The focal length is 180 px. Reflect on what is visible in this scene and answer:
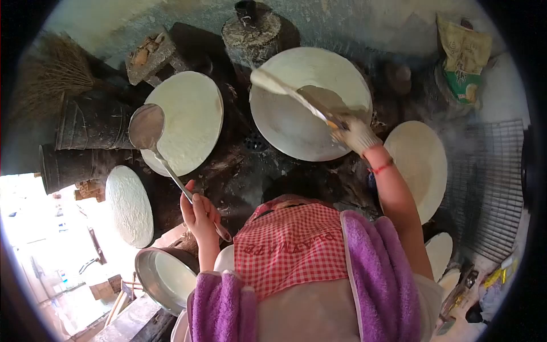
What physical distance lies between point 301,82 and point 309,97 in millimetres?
56

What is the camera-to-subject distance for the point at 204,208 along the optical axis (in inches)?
13.54

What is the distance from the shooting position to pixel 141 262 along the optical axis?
0.754 metres

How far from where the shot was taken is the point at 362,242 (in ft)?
0.665

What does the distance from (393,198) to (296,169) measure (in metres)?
1.042

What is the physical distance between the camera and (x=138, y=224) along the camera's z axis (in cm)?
55.9

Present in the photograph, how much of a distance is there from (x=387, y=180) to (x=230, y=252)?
1.103 ft

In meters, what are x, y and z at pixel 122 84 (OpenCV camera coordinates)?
(-1.394, -0.813, 1.086)

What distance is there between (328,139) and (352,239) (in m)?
0.318

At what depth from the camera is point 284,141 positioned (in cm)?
49.1

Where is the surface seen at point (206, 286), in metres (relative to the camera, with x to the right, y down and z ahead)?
(-0.089, 0.167, 0.197)

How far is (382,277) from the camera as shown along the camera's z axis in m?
0.143

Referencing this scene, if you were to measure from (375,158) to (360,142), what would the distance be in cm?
4.7

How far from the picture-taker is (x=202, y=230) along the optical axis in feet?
1.052

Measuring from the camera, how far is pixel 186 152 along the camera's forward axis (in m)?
0.522

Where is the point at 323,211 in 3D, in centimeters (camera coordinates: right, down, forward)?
(11.2, 8.5, 33.9)

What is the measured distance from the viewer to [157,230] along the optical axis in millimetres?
610

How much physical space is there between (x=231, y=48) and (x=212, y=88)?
11.85 inches
